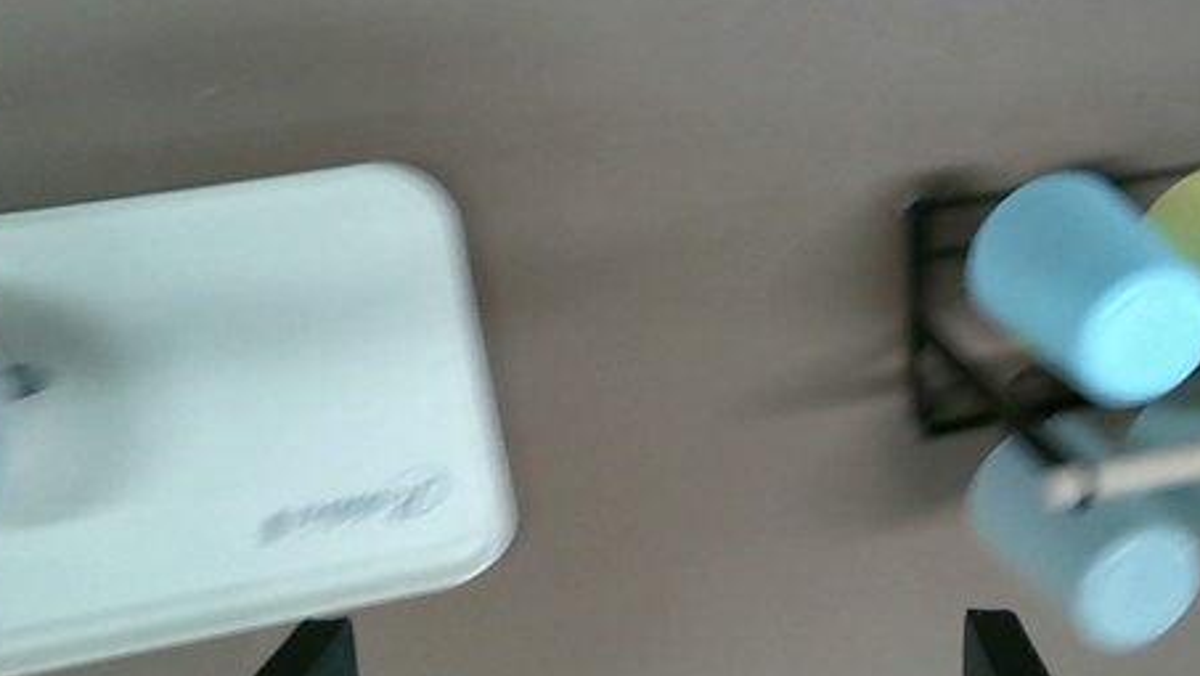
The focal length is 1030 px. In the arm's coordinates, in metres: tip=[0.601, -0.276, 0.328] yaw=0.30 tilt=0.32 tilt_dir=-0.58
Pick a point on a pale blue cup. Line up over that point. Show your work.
Pale blue cup: at (1074, 274)
Spot straight below the gripper: (557, 151)
Gap right in the image ≈ 0.190 m
Gap up in the image ≈ -0.033 m
Image right, in the arm's axes = (cos(yaw), sin(yaw)) = (cos(0.30), sin(0.30)) = (0.955, 0.296)
Image up, in the arm's axes = (-sin(yaw), cos(yaw)) = (-0.296, 0.955)
Move = gap right × image right + gap up × image up = 0.190 × (0.955, 0.296) + (-0.033) × (-0.296, 0.955) = (0.191, 0.025) m
Target = tip + move = (0.601, -0.276) + (0.191, 0.025) = (0.792, -0.251) m
Length of the move = √(0.191² + 0.025²) = 0.193 m
Already lined up (within 0.02 m)? 0.193 ≥ 0.02, so no
